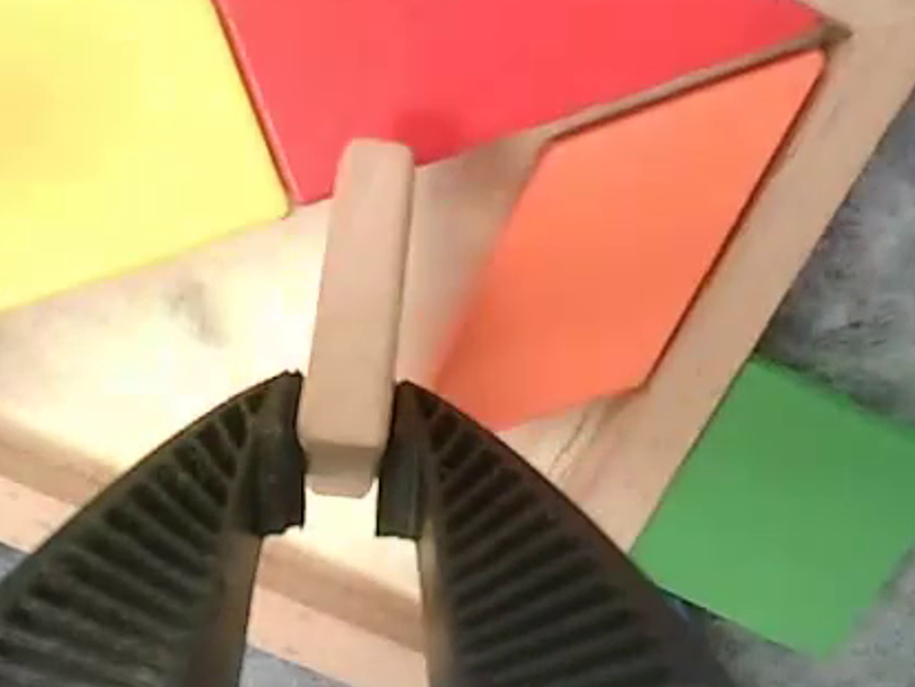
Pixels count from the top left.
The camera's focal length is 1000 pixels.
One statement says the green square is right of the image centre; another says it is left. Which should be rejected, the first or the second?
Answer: the second
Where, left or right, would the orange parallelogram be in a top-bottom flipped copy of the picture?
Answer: right
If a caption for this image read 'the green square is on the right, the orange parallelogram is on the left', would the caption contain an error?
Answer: no
